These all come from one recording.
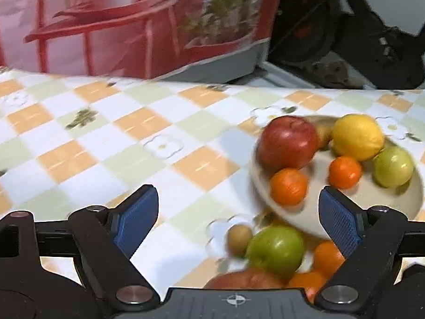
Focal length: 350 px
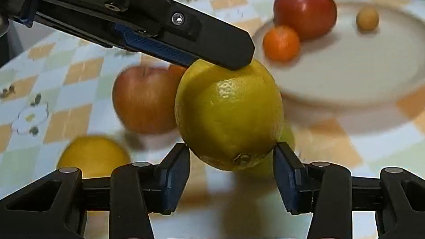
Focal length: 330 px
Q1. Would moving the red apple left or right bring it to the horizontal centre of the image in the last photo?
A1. Left

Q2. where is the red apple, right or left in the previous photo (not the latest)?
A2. Right

